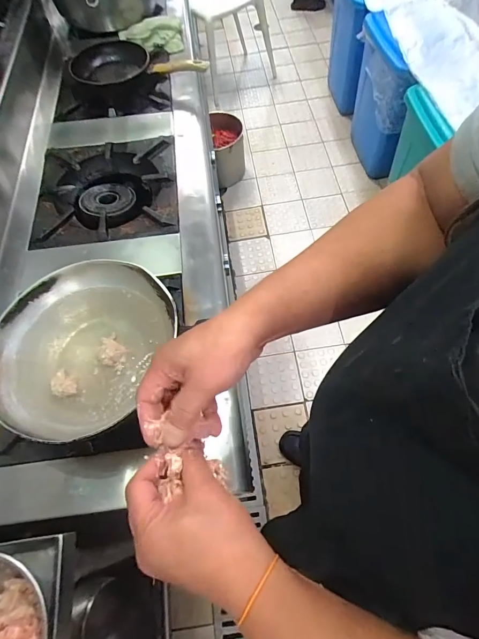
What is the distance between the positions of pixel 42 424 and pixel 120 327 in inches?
7.09

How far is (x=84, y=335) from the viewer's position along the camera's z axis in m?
0.575

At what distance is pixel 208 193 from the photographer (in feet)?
2.576

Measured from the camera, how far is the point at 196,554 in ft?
0.841

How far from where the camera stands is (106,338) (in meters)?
0.571

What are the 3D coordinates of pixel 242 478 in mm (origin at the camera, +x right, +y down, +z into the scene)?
(5, 231, 512)

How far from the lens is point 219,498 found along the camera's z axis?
0.284 metres

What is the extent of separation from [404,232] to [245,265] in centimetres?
135.5

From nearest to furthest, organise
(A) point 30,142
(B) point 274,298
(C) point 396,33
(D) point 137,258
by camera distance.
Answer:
(B) point 274,298 → (D) point 137,258 → (A) point 30,142 → (C) point 396,33

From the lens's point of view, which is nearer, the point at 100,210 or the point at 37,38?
the point at 100,210

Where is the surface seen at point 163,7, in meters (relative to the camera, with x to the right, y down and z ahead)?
(-0.238, -0.979, 1.105)

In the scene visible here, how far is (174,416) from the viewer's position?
0.305 m

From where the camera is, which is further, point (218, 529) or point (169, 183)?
point (169, 183)

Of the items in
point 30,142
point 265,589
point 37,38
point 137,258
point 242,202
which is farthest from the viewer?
point 242,202

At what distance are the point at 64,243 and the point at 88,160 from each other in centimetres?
24.6

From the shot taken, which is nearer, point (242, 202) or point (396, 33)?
point (396, 33)

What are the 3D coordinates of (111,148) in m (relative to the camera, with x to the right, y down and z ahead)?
(-0.307, -0.410, 0.844)

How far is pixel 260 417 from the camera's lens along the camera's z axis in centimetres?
133.8

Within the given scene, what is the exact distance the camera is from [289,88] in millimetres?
2276

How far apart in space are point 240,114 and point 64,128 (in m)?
1.604

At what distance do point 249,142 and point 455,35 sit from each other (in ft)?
3.451

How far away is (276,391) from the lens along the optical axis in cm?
136.7

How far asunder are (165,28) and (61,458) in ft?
3.780
